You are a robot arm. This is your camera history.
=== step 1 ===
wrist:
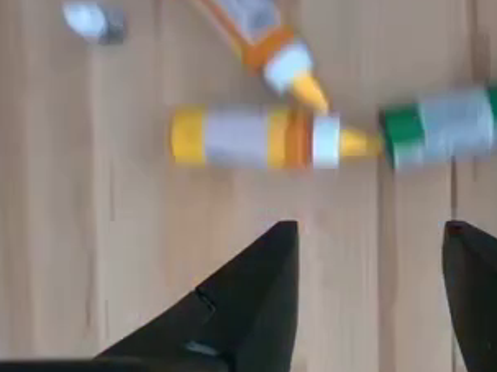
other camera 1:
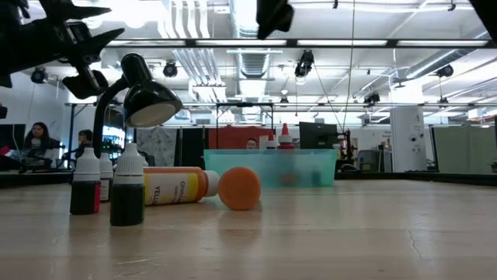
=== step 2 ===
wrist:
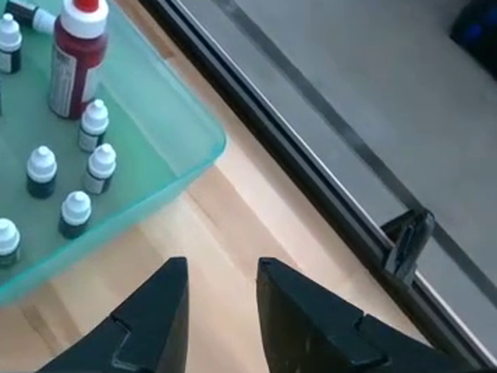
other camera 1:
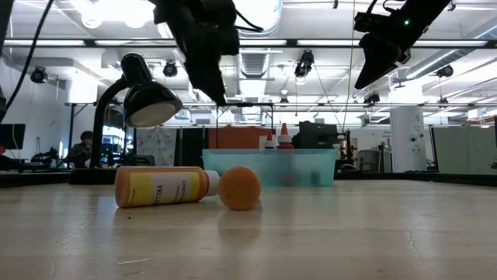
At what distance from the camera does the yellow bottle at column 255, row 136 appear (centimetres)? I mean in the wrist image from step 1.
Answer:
29.2 centimetres.
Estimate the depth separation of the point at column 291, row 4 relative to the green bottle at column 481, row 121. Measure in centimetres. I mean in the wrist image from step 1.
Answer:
5.3 centimetres.
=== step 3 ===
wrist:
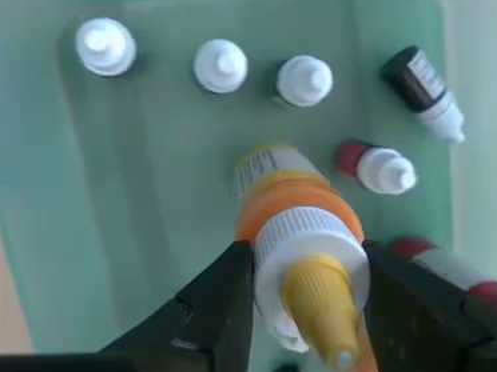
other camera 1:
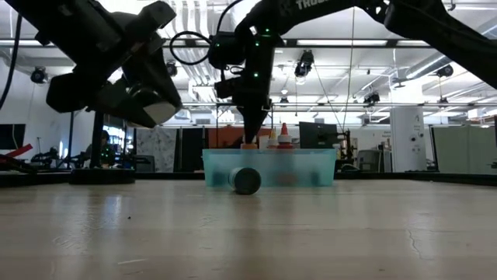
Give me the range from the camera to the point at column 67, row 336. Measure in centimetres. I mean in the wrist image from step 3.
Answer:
19.4 centimetres.
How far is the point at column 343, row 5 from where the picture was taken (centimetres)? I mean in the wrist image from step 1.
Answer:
30.9 centimetres.
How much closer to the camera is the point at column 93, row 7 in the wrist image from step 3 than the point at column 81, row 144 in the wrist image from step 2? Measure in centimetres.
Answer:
15.0 centimetres.
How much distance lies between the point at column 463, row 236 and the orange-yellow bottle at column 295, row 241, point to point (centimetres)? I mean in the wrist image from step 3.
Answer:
15.7 centimetres.
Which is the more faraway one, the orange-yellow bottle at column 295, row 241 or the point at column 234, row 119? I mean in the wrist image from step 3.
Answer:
The point at column 234, row 119.
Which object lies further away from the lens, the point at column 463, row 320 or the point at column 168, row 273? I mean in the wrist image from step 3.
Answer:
The point at column 168, row 273.
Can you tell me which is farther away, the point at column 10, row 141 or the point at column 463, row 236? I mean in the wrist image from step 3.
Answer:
The point at column 463, row 236.
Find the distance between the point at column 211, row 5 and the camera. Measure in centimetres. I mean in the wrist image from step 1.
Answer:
29.5 centimetres.
